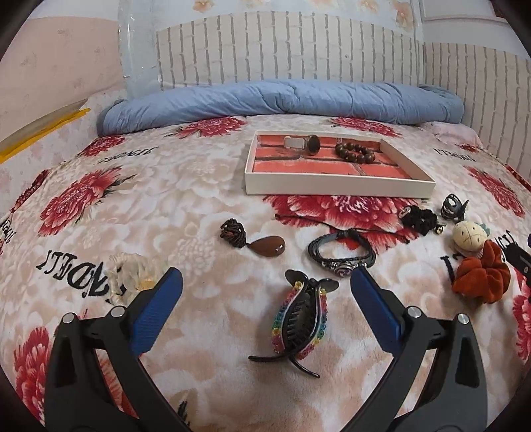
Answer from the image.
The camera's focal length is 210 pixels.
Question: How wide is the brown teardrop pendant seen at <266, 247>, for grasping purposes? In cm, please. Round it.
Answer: 2

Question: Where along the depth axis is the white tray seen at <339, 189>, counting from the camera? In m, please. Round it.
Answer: 0.28

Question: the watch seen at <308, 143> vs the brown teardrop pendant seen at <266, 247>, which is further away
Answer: watch

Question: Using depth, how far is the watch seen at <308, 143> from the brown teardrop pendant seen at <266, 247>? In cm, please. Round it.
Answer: 26

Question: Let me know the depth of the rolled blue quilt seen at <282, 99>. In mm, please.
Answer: 752

